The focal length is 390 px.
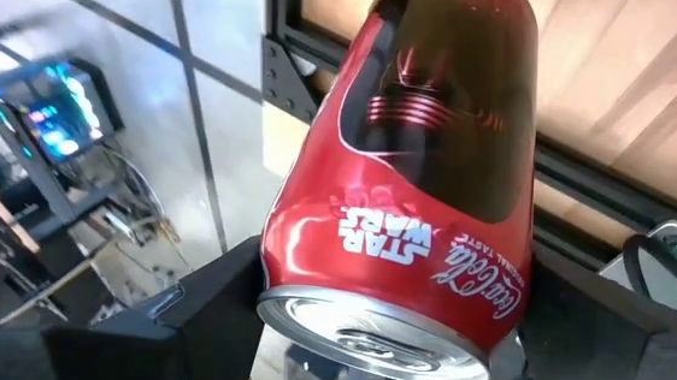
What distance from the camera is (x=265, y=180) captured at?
1996 millimetres

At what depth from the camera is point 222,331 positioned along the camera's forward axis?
0.229ft

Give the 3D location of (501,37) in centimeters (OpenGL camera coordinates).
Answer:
(4.2, 3.9, -9.9)

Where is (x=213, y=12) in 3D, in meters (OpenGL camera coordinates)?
(-0.465, 0.664, -1.471)

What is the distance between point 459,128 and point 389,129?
15mm

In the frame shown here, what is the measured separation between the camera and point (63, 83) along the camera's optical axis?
8.033ft

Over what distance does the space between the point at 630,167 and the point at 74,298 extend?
4.485 m

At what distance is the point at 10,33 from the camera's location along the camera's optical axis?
109.30 inches

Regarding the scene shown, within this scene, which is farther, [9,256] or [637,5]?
[9,256]

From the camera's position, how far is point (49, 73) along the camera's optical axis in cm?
241.2

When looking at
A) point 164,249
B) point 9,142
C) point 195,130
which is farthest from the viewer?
point 164,249

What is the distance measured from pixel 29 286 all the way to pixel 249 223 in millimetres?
2136

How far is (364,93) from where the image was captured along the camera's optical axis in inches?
3.55

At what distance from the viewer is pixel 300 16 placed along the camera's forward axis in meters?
0.296

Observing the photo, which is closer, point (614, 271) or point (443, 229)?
point (443, 229)

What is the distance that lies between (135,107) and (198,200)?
68.3 cm

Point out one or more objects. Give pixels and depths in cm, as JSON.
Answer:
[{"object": "red Coca-Cola can", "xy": [414, 177], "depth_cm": 7.5}]

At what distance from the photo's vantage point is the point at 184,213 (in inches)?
114.97
